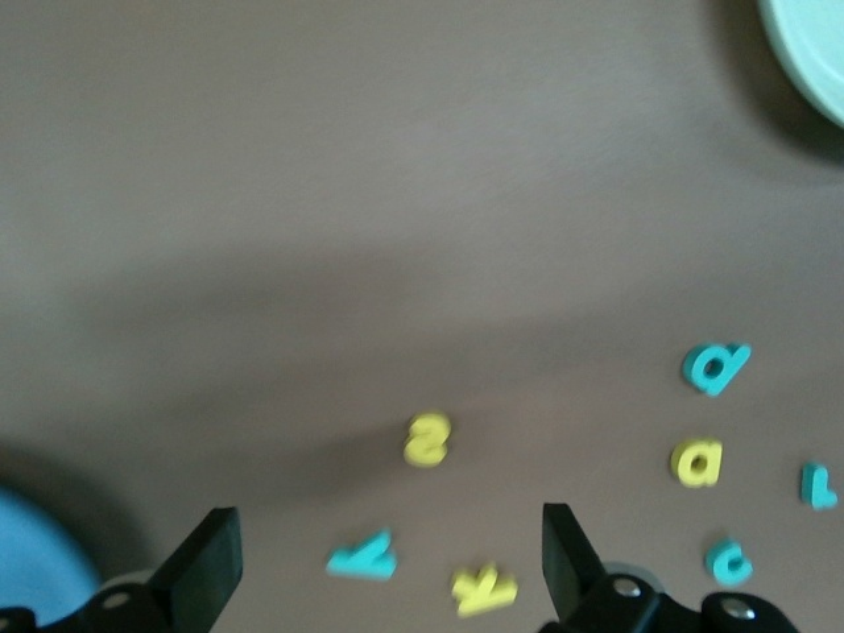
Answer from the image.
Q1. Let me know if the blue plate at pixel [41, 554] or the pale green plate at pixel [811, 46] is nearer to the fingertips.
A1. the blue plate

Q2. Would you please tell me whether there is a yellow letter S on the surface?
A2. Yes, there is.

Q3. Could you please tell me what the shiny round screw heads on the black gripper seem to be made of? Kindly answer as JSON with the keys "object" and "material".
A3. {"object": "screw heads", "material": "metal"}

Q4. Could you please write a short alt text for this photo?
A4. Blue and yellow toy letters scattered on a greyish-brown surface near a black gripper, with round objects partly visible in two corners.

